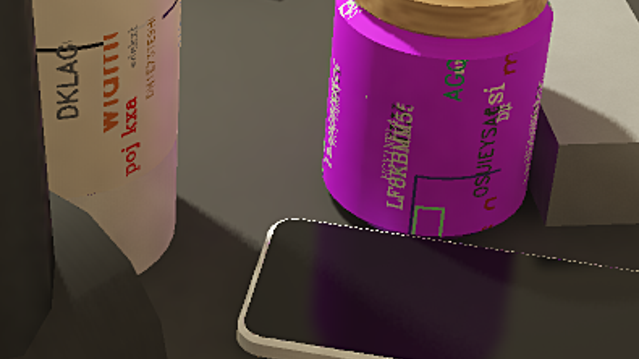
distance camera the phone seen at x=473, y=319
Approx. 23.1 in

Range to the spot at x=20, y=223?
Approx. 15.0 in

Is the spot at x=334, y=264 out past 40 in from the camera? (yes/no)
No

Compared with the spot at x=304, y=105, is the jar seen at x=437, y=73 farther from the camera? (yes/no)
No

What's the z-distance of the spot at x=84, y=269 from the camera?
Approx. 16.2 in

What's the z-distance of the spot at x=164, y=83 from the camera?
Approx. 22.7 in

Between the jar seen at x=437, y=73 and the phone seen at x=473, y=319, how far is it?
Approx. 3.2 in

